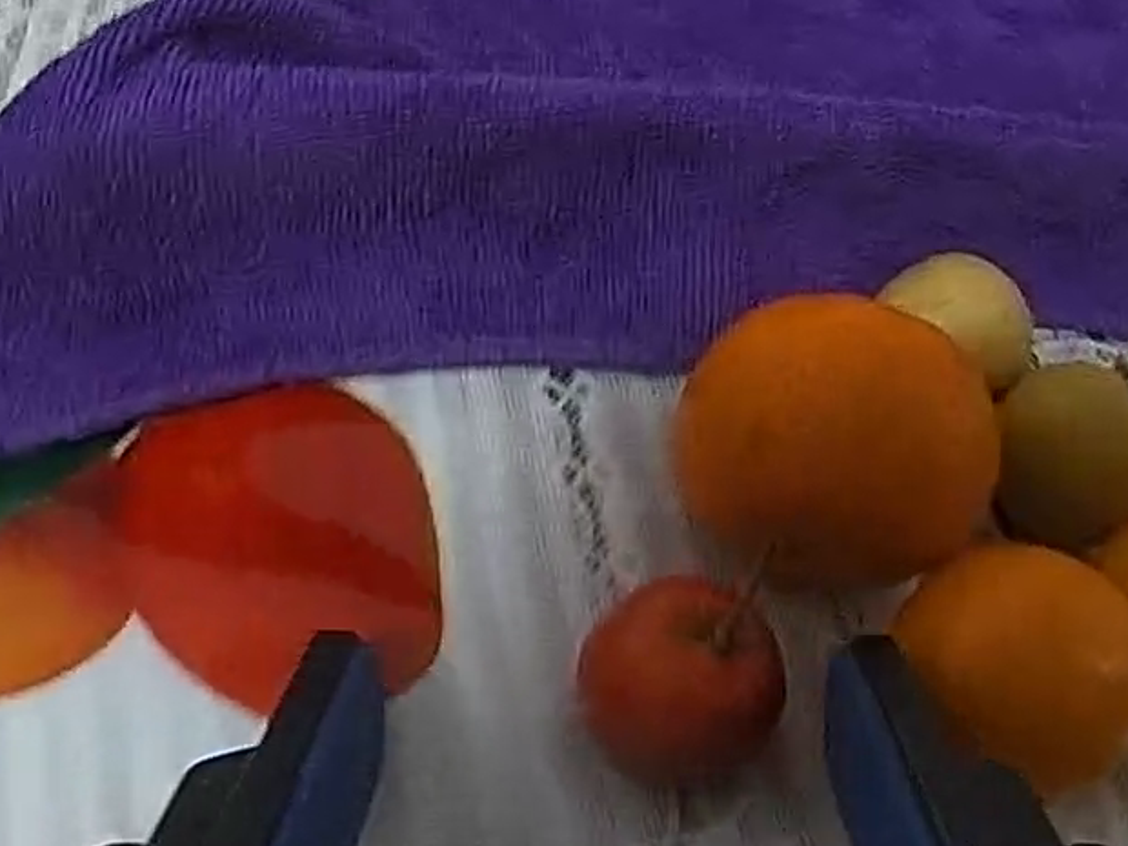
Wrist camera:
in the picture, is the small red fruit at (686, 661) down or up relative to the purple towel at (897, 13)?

Down.

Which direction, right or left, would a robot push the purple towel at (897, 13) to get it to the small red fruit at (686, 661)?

Left.

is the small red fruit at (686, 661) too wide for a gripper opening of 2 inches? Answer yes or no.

No.

